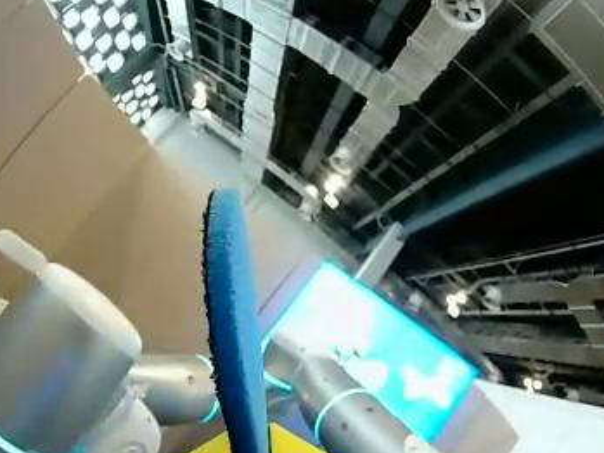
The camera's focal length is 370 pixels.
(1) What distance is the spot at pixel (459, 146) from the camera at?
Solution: 5.82 m
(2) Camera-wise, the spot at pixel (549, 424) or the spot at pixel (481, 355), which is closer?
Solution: the spot at pixel (549, 424)
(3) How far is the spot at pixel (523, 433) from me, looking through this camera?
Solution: 2.29 m
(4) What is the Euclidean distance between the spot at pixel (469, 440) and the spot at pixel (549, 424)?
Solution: 0.89 m
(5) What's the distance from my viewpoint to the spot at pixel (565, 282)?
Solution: 5.85 m
